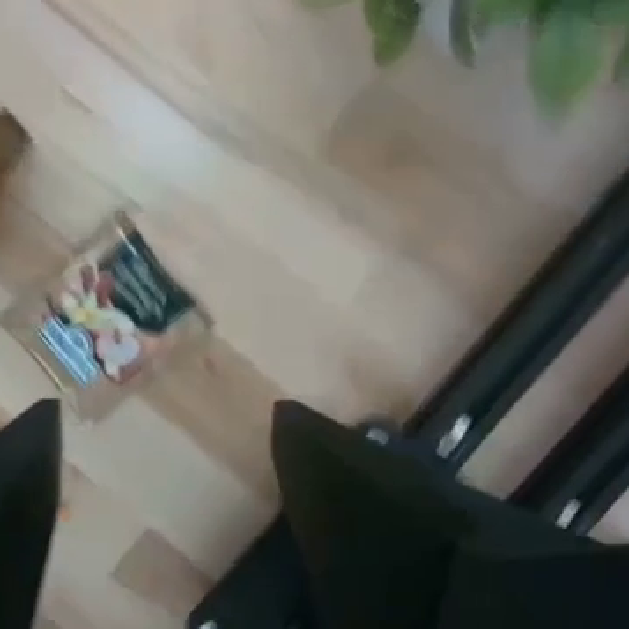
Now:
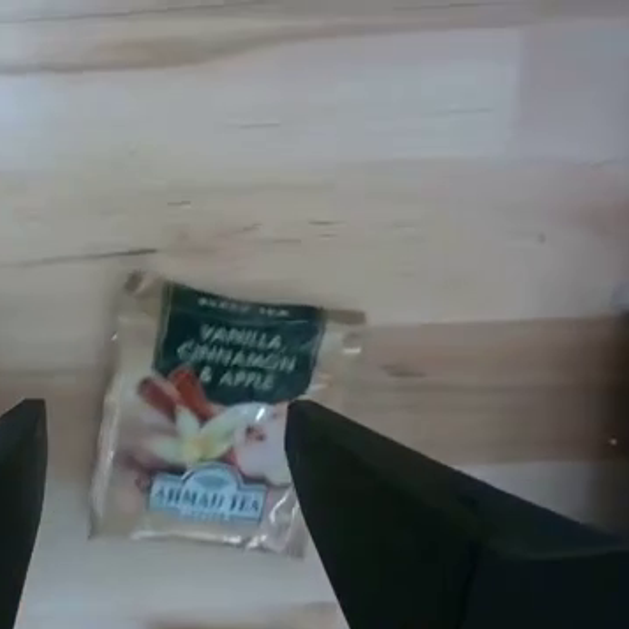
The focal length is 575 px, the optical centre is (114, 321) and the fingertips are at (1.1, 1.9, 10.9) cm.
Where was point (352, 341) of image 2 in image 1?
[198, 331]
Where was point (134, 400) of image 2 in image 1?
[75, 272]
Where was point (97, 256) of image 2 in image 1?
[115, 192]
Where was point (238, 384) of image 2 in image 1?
[129, 303]
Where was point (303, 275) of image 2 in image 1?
[198, 278]
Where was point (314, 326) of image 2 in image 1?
[182, 306]
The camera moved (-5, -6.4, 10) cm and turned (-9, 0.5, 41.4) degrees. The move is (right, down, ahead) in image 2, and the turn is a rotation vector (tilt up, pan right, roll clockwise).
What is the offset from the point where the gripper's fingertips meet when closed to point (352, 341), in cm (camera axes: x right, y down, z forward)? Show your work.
Match in image 1: (198, 331)
Lens distortion: small
Corrected for the turn = (198, 331) rotated by (9, -0.5, -41.4) degrees = (148, 190)
Disparity in x = 148 − 352 = -204 px
Pixels from centre = 148 − 114 = 34 px
Depth = (focal length × move right − pixels from centre × move ahead) / disparity = (575 × (-5) − 34 × 10) / (-204) = (-2875 − 340) / (-204) = -3215 / (-204) = 15.8 cm
Right of the camera = (x − centre x) × depth / focal length = (352 − 114) × 15.8 / 575 = 6.5 cm
Down from the camera = (y − centre y) × depth / focal length = (341 − 321) × 15.8 / 575 = 0.5 cm
From the fingertips = (right, down, depth) − fingertips = (6.5, 0.5, 15.8) − (1.1, 1.9, 10.9) = (5.4, -1.4, 4.9) cm
Between the fingers? no
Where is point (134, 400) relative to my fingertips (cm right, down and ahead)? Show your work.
Match in image 1: (75, 272)
Lens distortion: small
Corrected for the turn = (75, 272) rotated by (9, -0.5, -41.4) degrees = (15, 228)
Disparity in y = 228 − 400 = -172 px
Pixels from centre = 228 − 321 = -93 px
Depth = (focal length × move down − pixels from centre × move ahead) / disparity = (575 × (-6.4) − (-93) × 10) / (-172) = (-3680 − (-930)) / (-172) = -2750 / (-172) = 16.0 cm
Right of the camera = (x − centre x) × depth / focal length = (134 − 114) × 16.0 / 575 = 0.6 cm
Down from the camera = (y − centre y) × depth / focal length = (400 − 321) × 16.0 / 575 = 2.2 cm
From the fingertips = (right, down, depth) − fingertips = (0.6, 2.2, 16.0) − (1.1, 1.9, 10.9) = (-0.5, 0.3, 5.1) cm
Between the fingers? no
